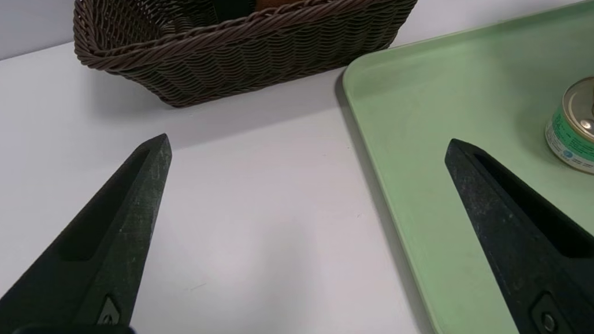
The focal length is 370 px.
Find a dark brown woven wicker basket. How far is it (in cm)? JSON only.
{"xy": [232, 47], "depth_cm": 28.9}
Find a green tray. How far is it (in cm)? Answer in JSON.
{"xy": [471, 85], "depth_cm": 32.6}
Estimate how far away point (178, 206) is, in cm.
30.9
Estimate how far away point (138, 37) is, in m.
0.38
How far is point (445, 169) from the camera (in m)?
0.29
